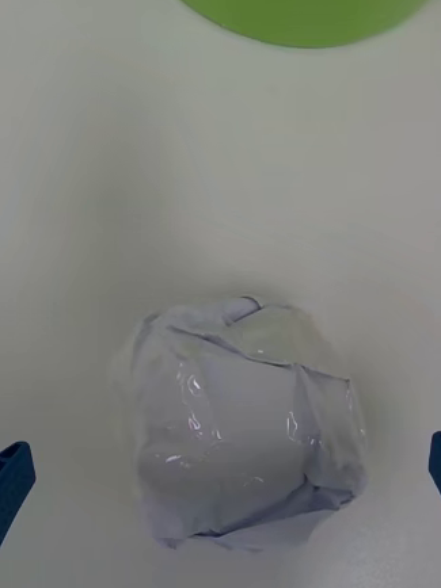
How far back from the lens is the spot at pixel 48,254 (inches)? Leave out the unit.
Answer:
7.8
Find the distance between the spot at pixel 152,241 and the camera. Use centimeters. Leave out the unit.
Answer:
20.2
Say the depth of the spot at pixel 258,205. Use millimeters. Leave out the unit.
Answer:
209
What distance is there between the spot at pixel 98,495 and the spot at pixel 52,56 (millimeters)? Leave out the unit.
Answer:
175
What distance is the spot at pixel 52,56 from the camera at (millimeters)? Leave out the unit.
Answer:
225
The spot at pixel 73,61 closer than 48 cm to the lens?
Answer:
yes
